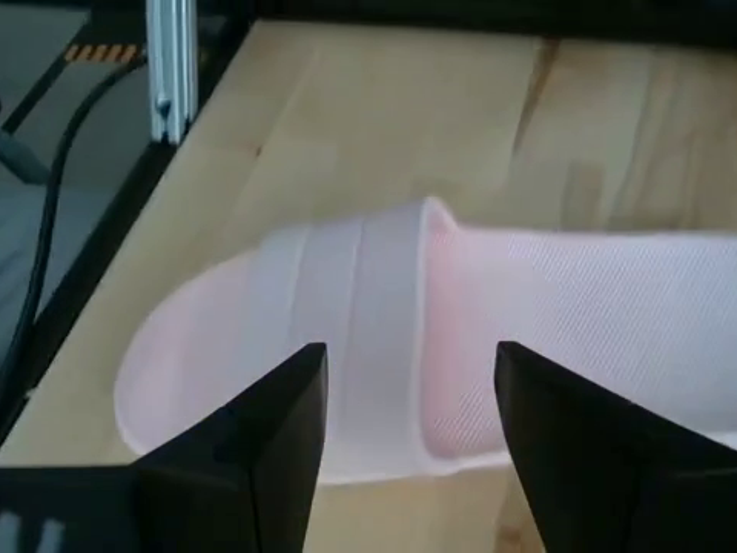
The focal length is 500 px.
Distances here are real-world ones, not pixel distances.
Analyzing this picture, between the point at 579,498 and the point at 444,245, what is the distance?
129mm

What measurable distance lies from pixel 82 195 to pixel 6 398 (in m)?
0.122

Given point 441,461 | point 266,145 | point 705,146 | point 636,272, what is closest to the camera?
point 441,461

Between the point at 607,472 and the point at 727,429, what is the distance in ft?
0.403

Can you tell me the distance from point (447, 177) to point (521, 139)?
44 mm

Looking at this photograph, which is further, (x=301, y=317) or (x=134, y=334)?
(x=134, y=334)

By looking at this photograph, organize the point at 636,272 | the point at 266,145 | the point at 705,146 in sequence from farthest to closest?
the point at 266,145
the point at 705,146
the point at 636,272

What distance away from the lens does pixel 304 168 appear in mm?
273

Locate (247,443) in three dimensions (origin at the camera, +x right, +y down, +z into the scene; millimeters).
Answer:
(-15, 21, 63)

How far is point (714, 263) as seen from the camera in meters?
0.179

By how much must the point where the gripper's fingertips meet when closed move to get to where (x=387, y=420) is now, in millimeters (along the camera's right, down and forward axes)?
(-5, 23, 35)

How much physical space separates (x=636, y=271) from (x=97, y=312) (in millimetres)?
249

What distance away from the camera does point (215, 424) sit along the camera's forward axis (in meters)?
0.068

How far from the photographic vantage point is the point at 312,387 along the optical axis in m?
0.086

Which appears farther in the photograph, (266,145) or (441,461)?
(266,145)

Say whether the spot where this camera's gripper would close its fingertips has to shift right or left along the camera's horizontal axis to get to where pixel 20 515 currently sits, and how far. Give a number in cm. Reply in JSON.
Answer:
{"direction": "left", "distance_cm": 3.6}

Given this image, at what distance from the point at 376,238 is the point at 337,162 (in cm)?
11.0

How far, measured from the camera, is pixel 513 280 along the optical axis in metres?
0.192

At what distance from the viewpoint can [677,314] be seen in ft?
0.575

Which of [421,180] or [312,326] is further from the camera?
[421,180]

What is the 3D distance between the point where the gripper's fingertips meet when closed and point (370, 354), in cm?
4.3

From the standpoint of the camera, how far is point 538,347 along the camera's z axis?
0.180m

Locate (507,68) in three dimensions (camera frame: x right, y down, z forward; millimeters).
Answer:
(79, -119, 282)

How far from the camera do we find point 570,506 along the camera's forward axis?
7.4 centimetres

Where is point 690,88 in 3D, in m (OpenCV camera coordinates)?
(0.165, -0.097, 0.252)

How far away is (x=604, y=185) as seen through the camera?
23.5cm

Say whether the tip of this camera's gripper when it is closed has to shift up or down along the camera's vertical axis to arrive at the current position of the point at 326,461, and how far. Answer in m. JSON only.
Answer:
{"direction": "down", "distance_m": 0.040}
